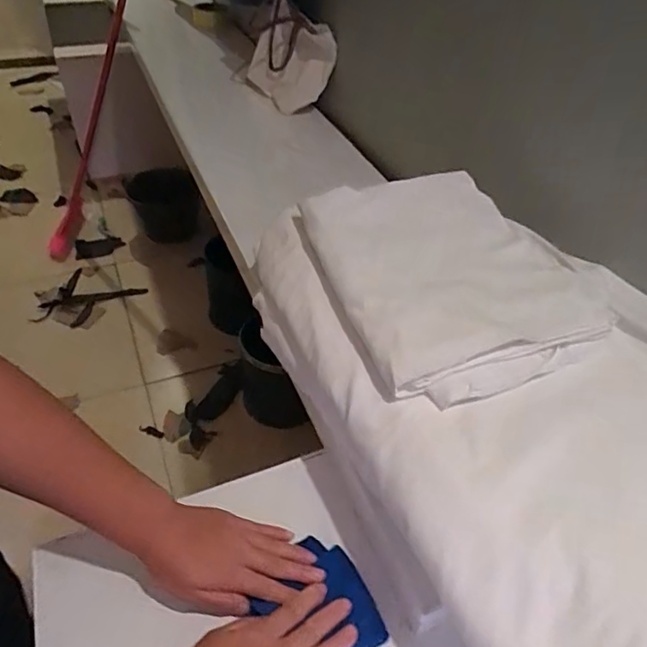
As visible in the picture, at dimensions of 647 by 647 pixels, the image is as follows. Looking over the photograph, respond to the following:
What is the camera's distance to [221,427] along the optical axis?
1.395m

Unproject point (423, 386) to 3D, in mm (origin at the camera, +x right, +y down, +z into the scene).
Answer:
(85, 54, 465)

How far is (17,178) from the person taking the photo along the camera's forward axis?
2.116 meters

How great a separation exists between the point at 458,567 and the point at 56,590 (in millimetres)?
354

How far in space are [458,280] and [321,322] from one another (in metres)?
0.144

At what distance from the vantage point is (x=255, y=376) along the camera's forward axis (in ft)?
4.895

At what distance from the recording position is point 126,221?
191.9cm

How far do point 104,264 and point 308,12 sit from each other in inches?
43.68

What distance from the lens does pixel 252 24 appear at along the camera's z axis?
4.310ft

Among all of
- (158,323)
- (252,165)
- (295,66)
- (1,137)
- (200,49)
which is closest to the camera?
(295,66)

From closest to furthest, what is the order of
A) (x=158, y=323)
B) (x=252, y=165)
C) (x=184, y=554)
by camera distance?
(x=184, y=554), (x=252, y=165), (x=158, y=323)

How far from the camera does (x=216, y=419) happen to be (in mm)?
1408

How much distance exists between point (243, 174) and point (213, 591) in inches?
38.42

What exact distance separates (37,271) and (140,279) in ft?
1.047

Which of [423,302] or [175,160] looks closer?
[423,302]

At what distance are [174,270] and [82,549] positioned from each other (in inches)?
53.14

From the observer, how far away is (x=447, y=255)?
1.877 ft

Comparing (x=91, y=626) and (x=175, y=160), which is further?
(x=175, y=160)

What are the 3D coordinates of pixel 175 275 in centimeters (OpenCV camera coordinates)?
(-48.0, -15.6, 176.8)

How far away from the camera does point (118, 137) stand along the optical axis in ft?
6.265

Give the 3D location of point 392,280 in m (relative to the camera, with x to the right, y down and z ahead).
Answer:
(0.066, -0.041, 0.522)

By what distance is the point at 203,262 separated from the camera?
1.732 m

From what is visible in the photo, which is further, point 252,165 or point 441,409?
point 252,165
